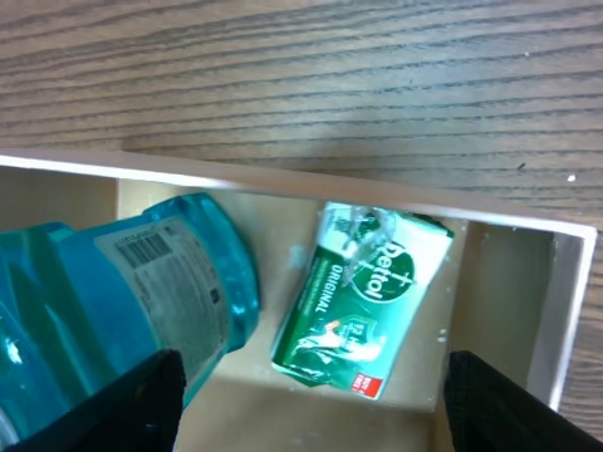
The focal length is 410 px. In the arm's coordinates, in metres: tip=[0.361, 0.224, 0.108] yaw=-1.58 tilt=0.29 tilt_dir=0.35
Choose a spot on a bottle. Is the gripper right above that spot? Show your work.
Bottle: at (98, 314)
Spot straight below the gripper: (329, 274)
Offset right in the picture ≈ -0.054 m
Offset up in the picture ≈ 0.011 m (measured parallel to the ground, though from here the point appears below the landing spot)
Picture right, in the arm's axes = (cos(yaw), sin(yaw)) = (cos(-1.58), sin(-1.58)) = (-0.009, -1.000)
Picture up, in the arm's axes = (-sin(yaw), cos(yaw)) = (1.000, -0.009)
Move = offset right × picture right + offset up × picture up = -0.054 × (-0.009, -1.000) + 0.011 × (1.000, -0.009) = (0.011, 0.054) m
Goal = tip + move = (0.361, 0.224) + (0.011, 0.054) = (0.372, 0.278) m
Distance to move = √(0.011² + 0.054²) = 0.055 m
Lined up (within 0.02 m)? 0.055 ≥ 0.02, so no
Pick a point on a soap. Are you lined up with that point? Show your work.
Soap: at (359, 301)
Spot straight below the gripper: (329, 274)
Offset right in the picture ≈ 0.014 m
Offset up in the picture ≈ -0.012 m
Picture right, in the arm's axes = (cos(yaw), sin(yaw)) = (cos(-1.58), sin(-1.58)) = (-0.009, -1.000)
Picture up, in the arm's axes = (-sin(yaw), cos(yaw)) = (1.000, -0.009)
Move = offset right × picture right + offset up × picture up = 0.014 × (-0.009, -1.000) + (-0.012) × (1.000, -0.009) = (-0.012, -0.014) m
Goal = tip + move = (0.361, 0.224) + (-0.012, -0.014) = (0.349, 0.210) m
Distance to move = √((-0.012)² + (-0.014)²) = 0.018 m
Lined up (within 0.02 m)? 0.018 < 0.02, so yes
